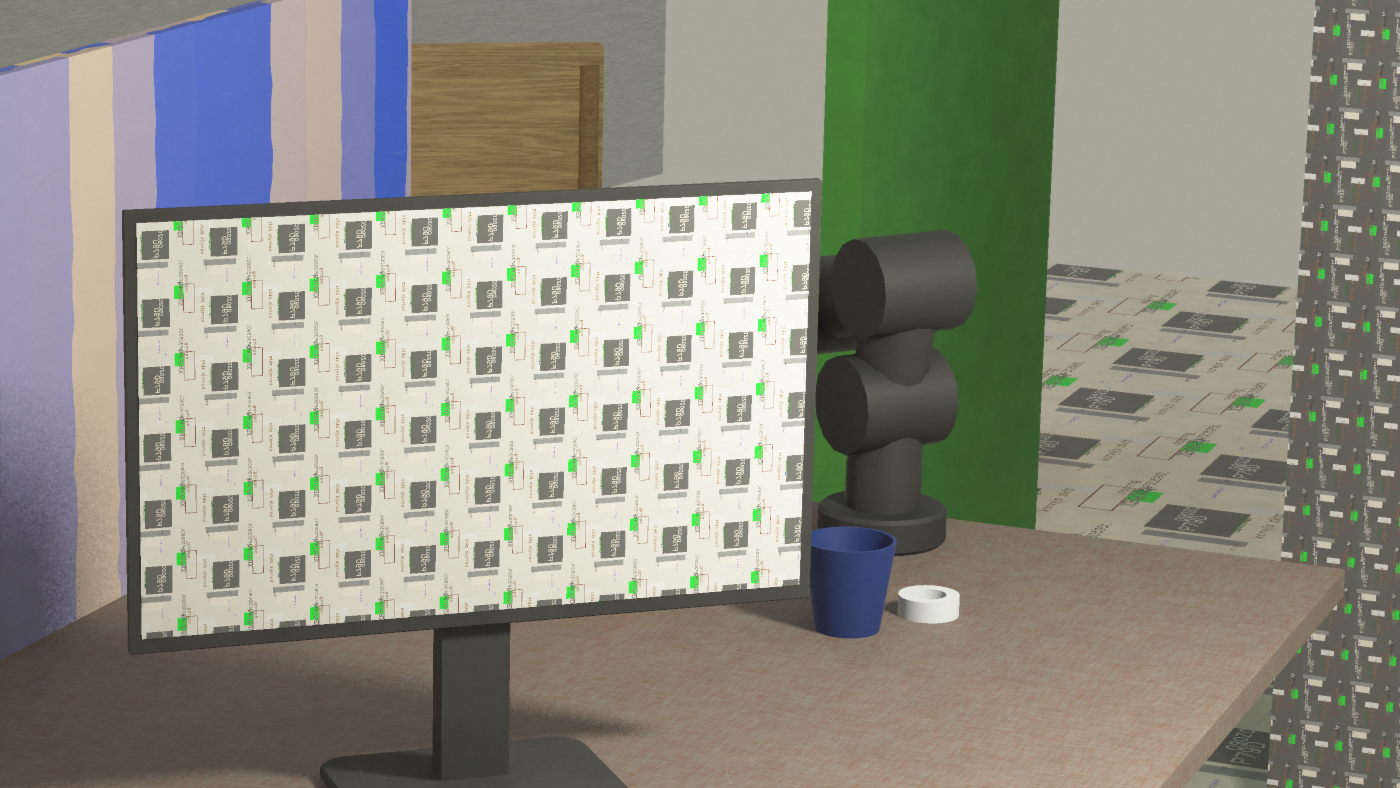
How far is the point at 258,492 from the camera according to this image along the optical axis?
2907 mm

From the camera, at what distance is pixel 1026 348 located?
5369 millimetres

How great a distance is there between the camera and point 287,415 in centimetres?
290.0

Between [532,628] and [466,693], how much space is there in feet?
1.426

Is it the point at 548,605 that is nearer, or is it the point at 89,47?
the point at 548,605

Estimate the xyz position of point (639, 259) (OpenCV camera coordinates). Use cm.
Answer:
(-4.6, -10.3, 296.7)

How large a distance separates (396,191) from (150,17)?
3611mm

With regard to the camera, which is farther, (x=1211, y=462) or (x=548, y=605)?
(x=1211, y=462)

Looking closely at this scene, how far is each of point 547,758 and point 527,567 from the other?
0.178 meters

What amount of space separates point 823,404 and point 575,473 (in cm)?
76.1

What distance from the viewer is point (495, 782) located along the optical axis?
302.5 cm

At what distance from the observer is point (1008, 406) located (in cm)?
531.7

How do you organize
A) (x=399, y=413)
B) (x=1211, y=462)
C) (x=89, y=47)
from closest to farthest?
(x=399, y=413) < (x=89, y=47) < (x=1211, y=462)

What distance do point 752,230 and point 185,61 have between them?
0.747m

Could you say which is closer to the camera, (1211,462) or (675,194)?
(675,194)

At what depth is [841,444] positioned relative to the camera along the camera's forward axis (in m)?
3.698

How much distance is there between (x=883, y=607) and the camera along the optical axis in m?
3.454

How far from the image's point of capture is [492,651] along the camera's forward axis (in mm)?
3013

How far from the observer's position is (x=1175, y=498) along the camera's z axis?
20.887ft

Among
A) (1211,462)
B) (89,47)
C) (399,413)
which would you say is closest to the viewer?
(399,413)

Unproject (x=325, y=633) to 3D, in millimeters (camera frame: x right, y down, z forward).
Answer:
(-285, 183, 2952)

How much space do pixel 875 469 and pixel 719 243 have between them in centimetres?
75.1

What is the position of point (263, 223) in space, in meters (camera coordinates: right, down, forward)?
(-0.322, -0.126, 2.859)
